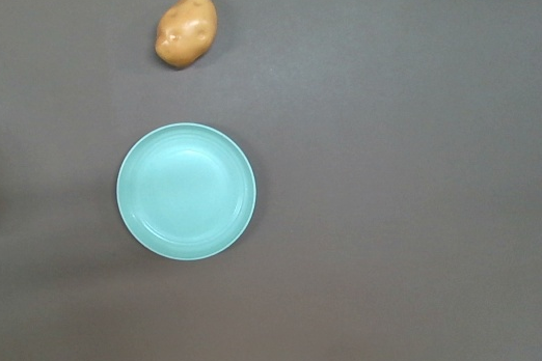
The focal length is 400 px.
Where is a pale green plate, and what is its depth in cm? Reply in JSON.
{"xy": [187, 191], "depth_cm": 58.3}
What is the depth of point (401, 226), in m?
0.617
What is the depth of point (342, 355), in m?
0.678
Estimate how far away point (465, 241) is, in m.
0.626
